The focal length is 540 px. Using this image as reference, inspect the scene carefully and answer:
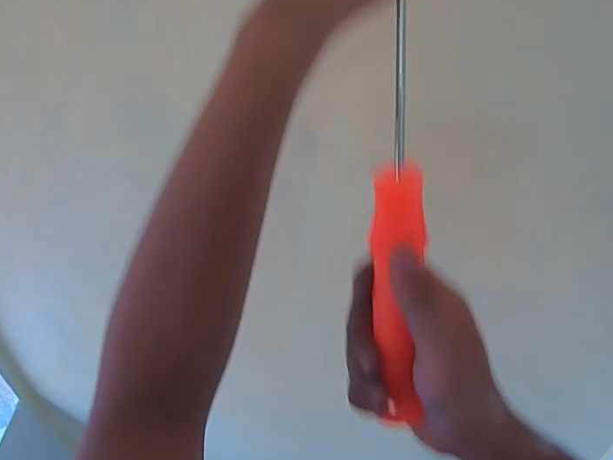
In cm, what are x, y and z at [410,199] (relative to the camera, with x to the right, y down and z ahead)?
(5.8, -1.7, 29.8)

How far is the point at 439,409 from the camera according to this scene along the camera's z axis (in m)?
0.288

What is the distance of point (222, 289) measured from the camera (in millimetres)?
308

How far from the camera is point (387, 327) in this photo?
1.011 feet

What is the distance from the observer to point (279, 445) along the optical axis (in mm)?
946

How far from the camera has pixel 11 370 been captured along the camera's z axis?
0.986m

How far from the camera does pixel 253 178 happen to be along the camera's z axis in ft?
0.966

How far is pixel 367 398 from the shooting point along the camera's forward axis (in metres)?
0.314

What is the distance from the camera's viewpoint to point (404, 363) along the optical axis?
0.305 m

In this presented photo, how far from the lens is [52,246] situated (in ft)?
2.237
